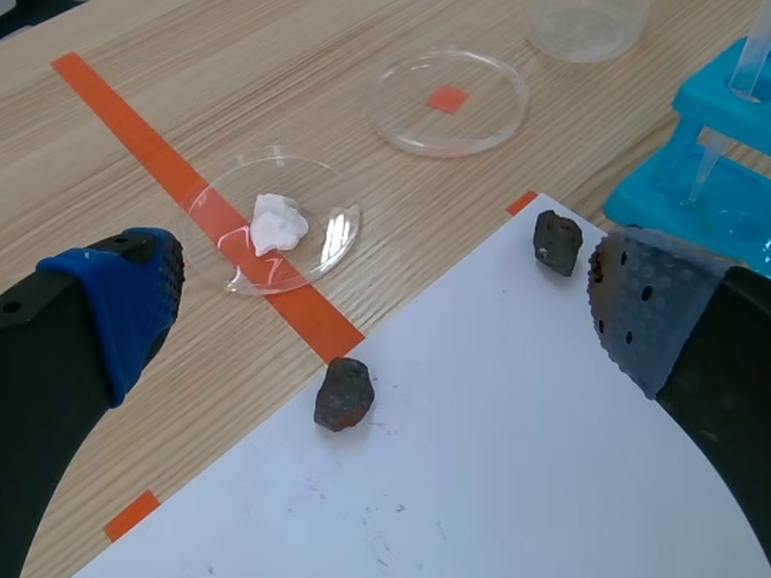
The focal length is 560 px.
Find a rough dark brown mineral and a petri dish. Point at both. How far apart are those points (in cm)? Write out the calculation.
Rough dark brown mineral: pixel (347, 392), depth ≈ 20.1 cm
Petri dish: pixel (450, 101), depth ≈ 32.3 cm
Offset across the image ≈ 15.2 cm
Depth offset = 32.3 - 20.1 = 12.2 cm
Distance = √(offset across the image² + depth offset²) = √(15.2² + 12.2²) = 19.5 cm
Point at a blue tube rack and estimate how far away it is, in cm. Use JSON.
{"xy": [737, 219], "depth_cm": 23.6}
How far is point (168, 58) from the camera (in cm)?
38.4
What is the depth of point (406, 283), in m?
0.251
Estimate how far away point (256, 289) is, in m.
0.257
